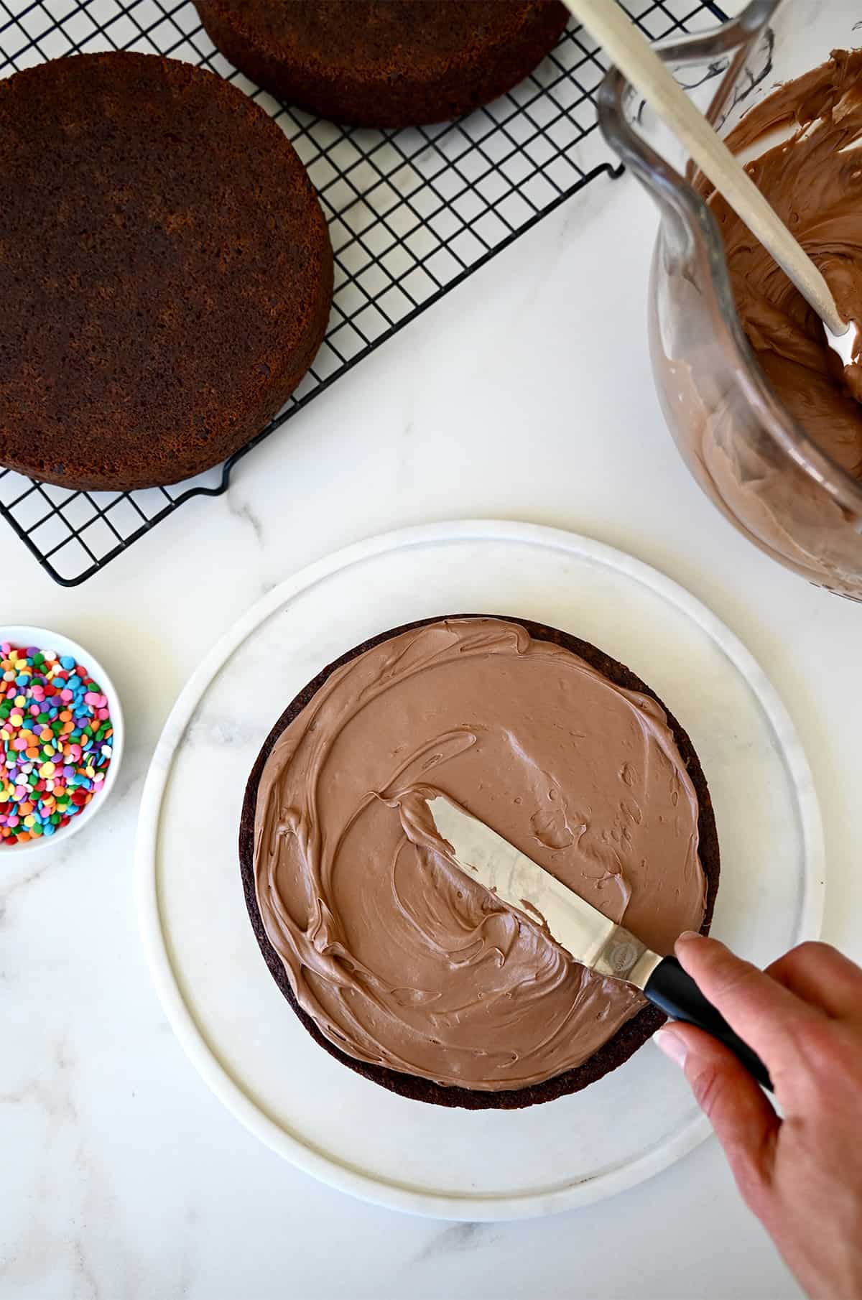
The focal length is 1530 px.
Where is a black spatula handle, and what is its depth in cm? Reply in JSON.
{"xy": [700, 1013], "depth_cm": 57.7}
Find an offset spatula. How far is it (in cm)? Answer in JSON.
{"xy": [581, 927], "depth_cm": 62.2}
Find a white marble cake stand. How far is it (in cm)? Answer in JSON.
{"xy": [232, 958], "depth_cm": 69.1}
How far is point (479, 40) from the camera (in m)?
0.679
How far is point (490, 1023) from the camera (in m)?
0.635
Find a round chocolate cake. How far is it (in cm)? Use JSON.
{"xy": [438, 924], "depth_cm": 64.0}
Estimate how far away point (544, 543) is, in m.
0.705
